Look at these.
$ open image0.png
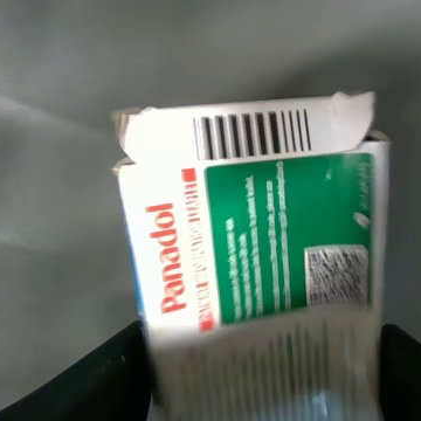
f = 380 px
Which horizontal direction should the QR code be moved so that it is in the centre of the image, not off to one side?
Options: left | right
left
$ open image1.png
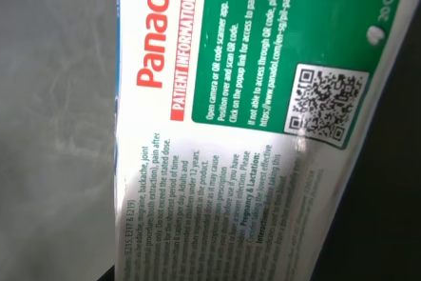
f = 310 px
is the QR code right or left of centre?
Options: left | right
right
